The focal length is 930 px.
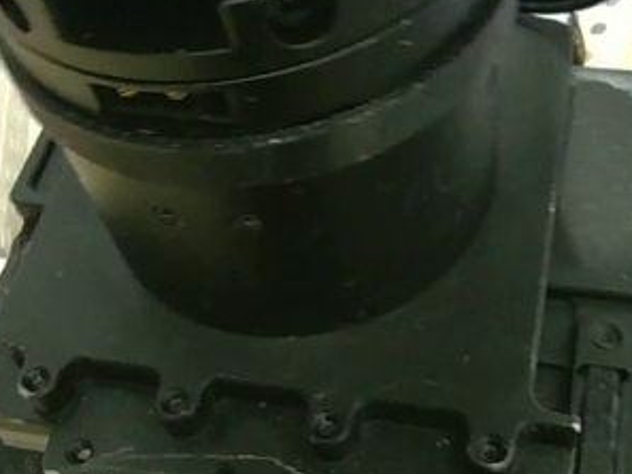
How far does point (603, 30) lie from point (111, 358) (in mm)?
372

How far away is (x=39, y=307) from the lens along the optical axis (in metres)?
0.130

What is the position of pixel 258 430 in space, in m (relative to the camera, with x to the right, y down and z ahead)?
(-0.007, 0.025, 0.119)

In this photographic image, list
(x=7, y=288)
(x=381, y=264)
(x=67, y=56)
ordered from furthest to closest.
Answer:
(x=7, y=288), (x=381, y=264), (x=67, y=56)

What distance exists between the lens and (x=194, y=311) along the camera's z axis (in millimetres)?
122

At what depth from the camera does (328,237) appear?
105 millimetres

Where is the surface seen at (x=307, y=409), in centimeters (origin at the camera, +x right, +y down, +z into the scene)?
(-0.1, 2.2, 11.8)

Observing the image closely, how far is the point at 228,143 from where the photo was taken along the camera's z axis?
91mm

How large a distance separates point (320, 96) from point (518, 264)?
46mm

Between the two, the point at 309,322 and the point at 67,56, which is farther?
the point at 309,322

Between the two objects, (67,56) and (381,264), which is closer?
(67,56)

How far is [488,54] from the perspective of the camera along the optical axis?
99 millimetres

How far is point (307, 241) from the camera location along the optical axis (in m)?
0.105

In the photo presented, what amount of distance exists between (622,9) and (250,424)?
36.8cm

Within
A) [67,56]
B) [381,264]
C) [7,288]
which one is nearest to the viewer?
[67,56]

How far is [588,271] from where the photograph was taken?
5.19 inches

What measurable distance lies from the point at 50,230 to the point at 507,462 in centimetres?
7.4

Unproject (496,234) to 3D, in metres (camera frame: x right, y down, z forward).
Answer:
(0.024, 0.000, 0.125)

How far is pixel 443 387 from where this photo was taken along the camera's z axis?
11.4 cm

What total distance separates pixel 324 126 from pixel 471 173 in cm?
2.9

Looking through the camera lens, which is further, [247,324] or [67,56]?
[247,324]

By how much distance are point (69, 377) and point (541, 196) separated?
6.9 centimetres

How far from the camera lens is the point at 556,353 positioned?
125mm
